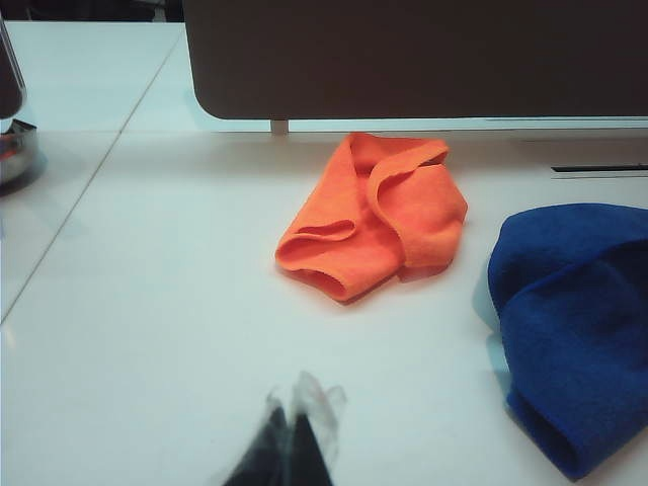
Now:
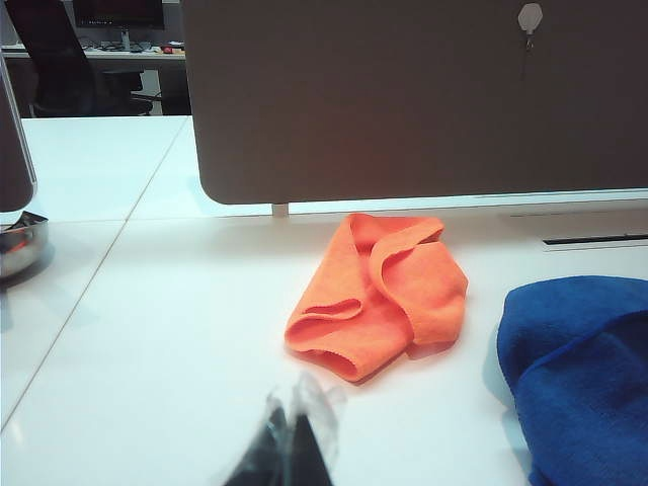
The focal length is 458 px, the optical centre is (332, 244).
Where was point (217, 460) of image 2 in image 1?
[203, 369]
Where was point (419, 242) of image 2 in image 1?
[420, 165]
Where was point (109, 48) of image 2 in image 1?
out of view
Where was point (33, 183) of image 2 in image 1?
[22, 89]
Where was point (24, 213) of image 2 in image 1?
[14, 121]
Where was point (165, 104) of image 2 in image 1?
[167, 11]
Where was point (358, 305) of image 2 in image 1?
[352, 226]
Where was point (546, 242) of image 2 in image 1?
[554, 169]
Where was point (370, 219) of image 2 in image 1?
[371, 139]
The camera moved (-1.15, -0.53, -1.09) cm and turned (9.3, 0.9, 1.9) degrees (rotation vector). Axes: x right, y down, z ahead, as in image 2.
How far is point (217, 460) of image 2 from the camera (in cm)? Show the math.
In image 1: (203, 369)
Lens distortion: small
With the camera's turn undone = (203, 369) rotated by (-9.3, -0.9, -1.9) degrees = (193, 459)
Parallax in x = 193 − 217 = -24 px
Pixels from centre = 193 − 332 = -139 px
Depth = (focal length × move right − pixels from centre × move ahead) / parallax = (458 × (-1.15) − (-139) × (-1.09)) / (-24) = (-526.7 − 151.51) / (-24) = -678.21 / (-24) = 28.3 cm
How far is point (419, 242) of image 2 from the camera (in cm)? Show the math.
In image 1: (420, 165)
Lens distortion: small
With the camera's turn undone = (420, 165) rotated by (-9.3, -0.9, -1.9) degrees = (410, 238)
Parallax in x = 410 − 419 = -9 px, too small to triangulate
Estimated depth ≈ 48.4 cm
